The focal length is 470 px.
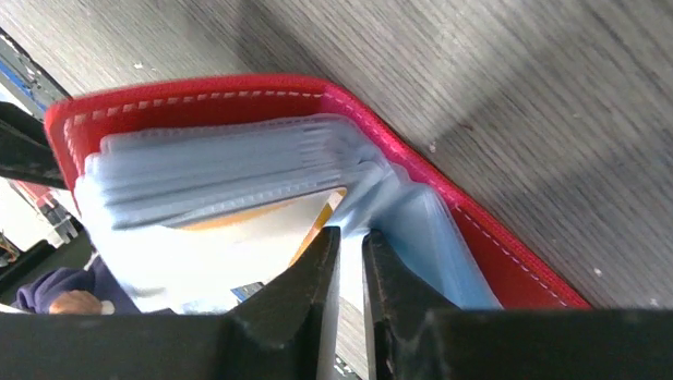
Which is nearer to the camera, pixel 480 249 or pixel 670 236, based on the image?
pixel 670 236

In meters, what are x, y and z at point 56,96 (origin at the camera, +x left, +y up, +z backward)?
(0.178, 0.060, -0.305)

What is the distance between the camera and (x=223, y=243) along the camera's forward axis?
0.116 meters

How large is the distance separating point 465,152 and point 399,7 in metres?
0.034

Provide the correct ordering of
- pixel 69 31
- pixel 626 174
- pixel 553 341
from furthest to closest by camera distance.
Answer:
pixel 69 31
pixel 626 174
pixel 553 341

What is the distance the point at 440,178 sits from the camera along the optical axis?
0.360 feet

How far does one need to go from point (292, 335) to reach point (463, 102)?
0.182ft

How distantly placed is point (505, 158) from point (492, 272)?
3.4 centimetres

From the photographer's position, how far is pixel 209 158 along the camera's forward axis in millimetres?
104

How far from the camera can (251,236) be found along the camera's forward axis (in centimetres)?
11.8

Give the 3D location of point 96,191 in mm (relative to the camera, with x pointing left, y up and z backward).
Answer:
(49, 0, -98)

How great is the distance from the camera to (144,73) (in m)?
0.186

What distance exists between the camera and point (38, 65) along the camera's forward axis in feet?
0.935

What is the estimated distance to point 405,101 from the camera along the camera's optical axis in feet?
0.334

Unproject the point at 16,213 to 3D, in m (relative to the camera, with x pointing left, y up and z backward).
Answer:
(0.623, -0.047, -0.944)

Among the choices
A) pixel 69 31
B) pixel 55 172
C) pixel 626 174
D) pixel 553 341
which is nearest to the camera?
pixel 553 341

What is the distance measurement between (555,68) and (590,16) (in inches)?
0.41

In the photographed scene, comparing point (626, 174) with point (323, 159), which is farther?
point (323, 159)

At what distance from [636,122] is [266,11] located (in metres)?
0.081

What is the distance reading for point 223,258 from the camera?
0.397 ft

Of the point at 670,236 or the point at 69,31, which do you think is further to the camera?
the point at 69,31

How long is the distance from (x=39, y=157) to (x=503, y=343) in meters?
0.138

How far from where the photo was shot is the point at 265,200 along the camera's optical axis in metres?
0.110
